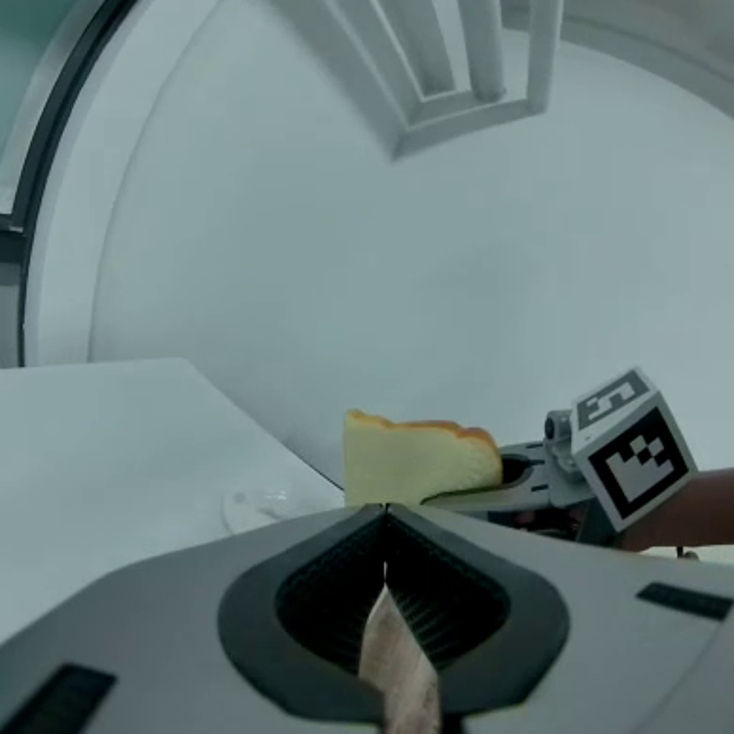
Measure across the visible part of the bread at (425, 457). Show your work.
Physical span ~ 12.4 cm
Edge pixels: (345, 457), (500, 457)
Span in pixels = 500 - 345 = 155 px
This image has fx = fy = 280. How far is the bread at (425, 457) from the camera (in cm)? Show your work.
Depth = focal length * physical span / span in pixels = 280 * 12.4 / 155 = 22.4 cm
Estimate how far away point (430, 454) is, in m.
0.21
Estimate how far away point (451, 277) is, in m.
1.04
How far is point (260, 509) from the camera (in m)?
0.31
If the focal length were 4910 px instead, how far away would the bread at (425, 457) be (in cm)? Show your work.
Depth = focal length * physical span / span in pixels = 4910 * 12.4 / 155 = 392.8 cm
